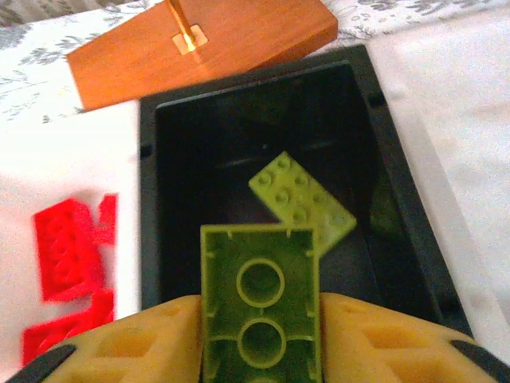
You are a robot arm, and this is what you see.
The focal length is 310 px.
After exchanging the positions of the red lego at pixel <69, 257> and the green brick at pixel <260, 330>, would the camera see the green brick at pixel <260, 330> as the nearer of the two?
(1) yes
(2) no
2
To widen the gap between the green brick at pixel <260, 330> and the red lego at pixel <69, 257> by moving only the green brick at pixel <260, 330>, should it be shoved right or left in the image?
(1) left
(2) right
2
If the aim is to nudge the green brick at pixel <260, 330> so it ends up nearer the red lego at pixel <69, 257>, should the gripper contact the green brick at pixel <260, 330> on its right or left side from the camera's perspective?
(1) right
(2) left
1
